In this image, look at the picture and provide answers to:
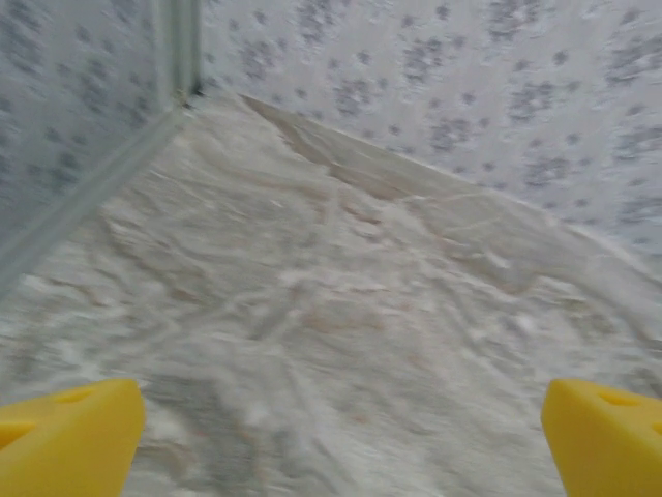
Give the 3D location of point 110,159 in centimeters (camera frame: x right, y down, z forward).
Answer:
(-21.2, -8.4, 37.8)

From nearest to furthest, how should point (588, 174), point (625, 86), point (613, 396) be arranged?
point (613, 396) < point (625, 86) < point (588, 174)

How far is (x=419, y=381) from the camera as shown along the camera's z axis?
0.956 ft

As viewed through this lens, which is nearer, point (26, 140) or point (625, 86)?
point (26, 140)

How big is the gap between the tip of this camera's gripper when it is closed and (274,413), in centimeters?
18.0

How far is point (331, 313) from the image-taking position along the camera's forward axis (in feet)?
1.019

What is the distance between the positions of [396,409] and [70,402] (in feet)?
0.760

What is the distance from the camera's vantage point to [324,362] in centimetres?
28.4

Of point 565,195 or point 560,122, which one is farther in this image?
point 565,195

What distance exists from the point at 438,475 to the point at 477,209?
27.3cm

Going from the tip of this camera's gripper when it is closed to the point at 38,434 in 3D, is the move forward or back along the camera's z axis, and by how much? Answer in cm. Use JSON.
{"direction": "back", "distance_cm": 2.7}

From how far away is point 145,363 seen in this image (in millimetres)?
254

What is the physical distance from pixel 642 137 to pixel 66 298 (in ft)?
1.708

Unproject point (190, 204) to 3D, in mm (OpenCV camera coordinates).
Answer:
(-123, -38, 345)

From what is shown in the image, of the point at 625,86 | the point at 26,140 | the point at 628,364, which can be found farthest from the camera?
the point at 625,86

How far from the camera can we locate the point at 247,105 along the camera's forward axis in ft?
1.491

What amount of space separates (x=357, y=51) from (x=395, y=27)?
0.045 m

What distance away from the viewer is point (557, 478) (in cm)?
27.0

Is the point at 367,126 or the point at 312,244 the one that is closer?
the point at 312,244

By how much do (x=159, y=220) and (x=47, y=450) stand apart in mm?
285

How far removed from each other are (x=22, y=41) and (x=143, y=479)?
11.49 inches

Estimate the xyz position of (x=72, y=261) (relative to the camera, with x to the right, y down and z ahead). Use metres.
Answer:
(-0.187, 0.009, 0.286)

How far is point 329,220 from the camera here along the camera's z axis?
1.220 feet

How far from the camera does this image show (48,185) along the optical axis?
335 millimetres

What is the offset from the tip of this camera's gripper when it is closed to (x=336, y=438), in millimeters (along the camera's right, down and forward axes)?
(-1, 84, 161)

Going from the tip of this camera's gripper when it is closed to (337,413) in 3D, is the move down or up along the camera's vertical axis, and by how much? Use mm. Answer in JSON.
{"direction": "down", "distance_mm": 72}

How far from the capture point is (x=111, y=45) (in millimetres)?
352
